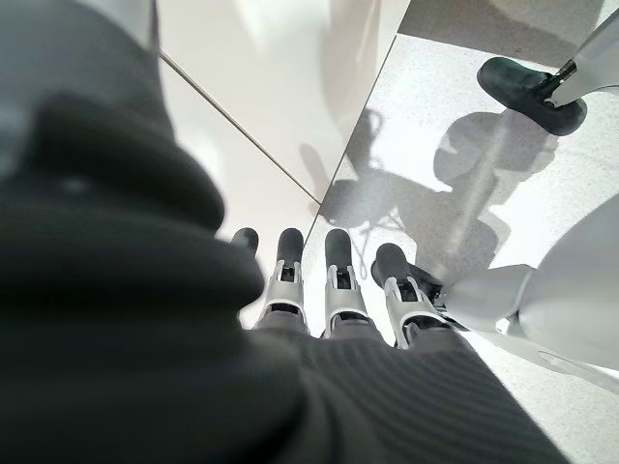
What's the distance to the surface at <595, 104> from the camera position? Roughly is fine. -> It's 43 cm away.
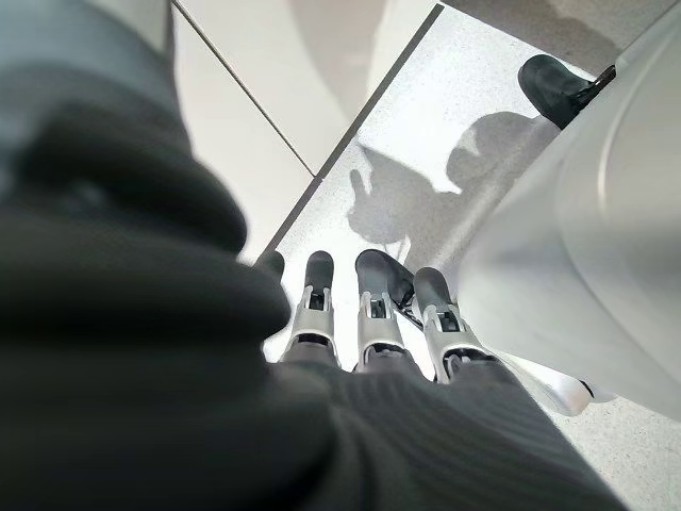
What's the distance to the surface at <259, 80> from the camera position? Roughly is fine. -> It's 26 cm away.
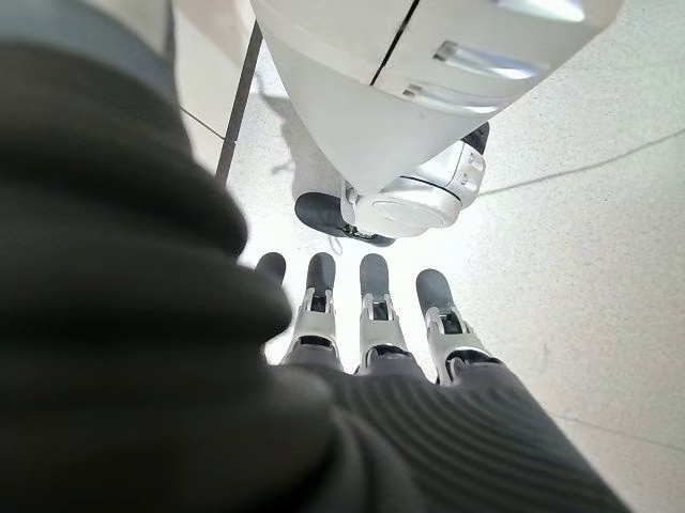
What's the distance to the surface at <538, 357> from the camera position? Roughly is fine. -> It's 54 cm away.
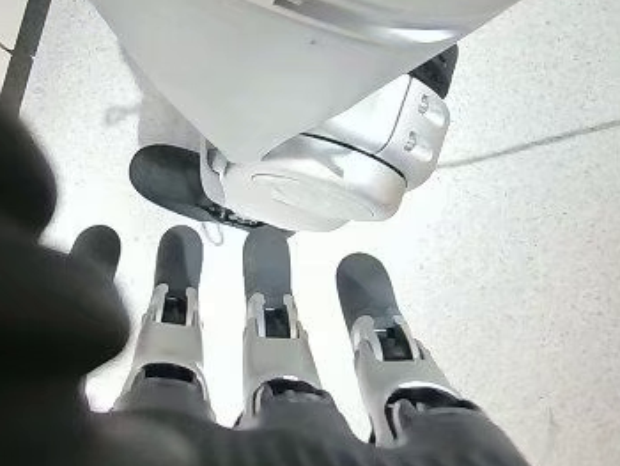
What's the distance to the surface at <54, 93> from the camera position? Roughly is fine. -> It's 45 cm away.
